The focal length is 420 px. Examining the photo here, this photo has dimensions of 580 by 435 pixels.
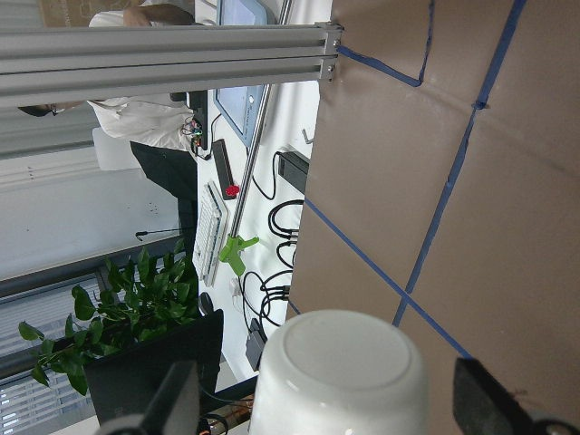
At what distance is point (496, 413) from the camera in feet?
0.370

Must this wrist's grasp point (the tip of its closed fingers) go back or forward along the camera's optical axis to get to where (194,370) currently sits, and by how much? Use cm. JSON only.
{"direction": "back", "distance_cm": 2.0}

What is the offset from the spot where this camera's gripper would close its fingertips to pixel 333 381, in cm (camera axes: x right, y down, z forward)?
(0.2, -0.6, -2.7)

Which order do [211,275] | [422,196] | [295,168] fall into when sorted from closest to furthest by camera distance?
[422,196] → [295,168] → [211,275]

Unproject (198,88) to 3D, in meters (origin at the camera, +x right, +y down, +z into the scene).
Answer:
(-0.101, -0.138, 0.451)

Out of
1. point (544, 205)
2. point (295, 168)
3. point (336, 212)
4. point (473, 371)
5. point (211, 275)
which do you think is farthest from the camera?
point (211, 275)

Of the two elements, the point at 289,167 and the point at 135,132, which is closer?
the point at 289,167

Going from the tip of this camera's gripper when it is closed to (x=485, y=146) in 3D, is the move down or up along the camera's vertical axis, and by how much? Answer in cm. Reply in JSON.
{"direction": "up", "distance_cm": 12.4}

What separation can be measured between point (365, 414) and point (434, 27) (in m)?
0.391

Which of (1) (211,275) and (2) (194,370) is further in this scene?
(1) (211,275)

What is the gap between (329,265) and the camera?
2.208 ft

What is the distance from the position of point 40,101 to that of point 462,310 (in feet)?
1.544

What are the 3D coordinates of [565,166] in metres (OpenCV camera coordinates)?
(0.220, -0.041, 0.336)

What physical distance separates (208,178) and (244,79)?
0.817 metres

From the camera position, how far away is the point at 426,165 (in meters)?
0.458

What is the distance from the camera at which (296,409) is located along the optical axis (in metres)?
0.132

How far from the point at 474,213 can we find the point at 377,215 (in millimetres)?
144

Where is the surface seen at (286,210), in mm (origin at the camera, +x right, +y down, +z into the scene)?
(-10, -14, 866)

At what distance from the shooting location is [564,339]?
37.1 cm

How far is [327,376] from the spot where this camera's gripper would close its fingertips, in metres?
0.026

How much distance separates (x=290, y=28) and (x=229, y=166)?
657mm

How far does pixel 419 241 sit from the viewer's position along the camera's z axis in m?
0.493

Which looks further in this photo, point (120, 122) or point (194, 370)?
point (120, 122)

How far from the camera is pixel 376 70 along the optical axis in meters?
0.487

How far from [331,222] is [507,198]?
0.289 metres

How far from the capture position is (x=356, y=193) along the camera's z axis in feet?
1.874

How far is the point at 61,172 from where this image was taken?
10.712ft
